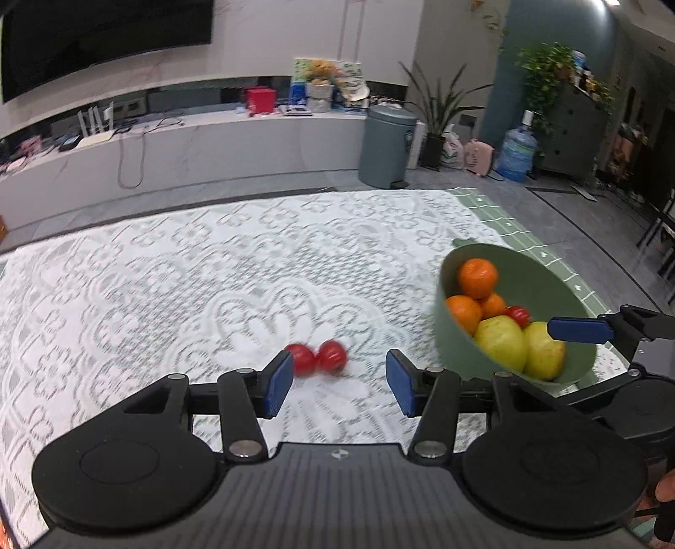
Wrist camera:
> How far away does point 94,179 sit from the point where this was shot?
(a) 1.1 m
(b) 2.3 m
(a)
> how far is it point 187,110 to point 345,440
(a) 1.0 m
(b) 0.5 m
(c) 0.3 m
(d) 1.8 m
(d)
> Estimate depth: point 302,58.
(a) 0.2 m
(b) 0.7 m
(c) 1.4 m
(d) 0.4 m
(c)
